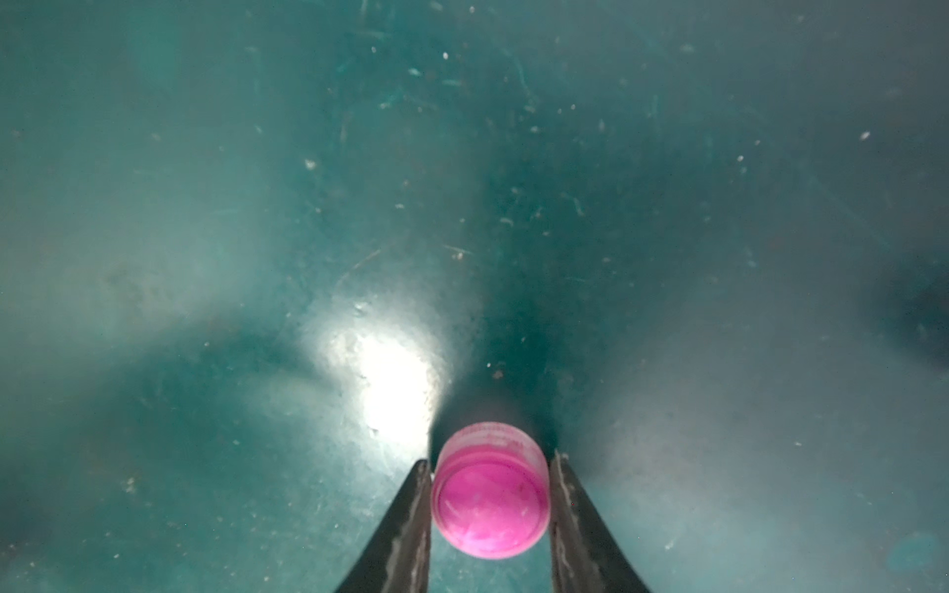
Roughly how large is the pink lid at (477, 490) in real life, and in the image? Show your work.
Actual span ≈ 2.9 cm
Edge pixels: (432, 490), (548, 490)
Apparent span = 548 - 432 = 116 px
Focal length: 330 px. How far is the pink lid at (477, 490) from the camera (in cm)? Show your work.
Distance from the camera = focal length * actual span / apparent span = 330 * 2.9 / 116 = 8.2 cm
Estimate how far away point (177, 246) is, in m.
0.090
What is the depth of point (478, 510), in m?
0.083
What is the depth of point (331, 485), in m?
0.105
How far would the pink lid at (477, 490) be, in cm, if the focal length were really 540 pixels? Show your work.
Distance from the camera = focal length * actual span / apparent span = 540 * 2.9 / 116 = 13.5 cm
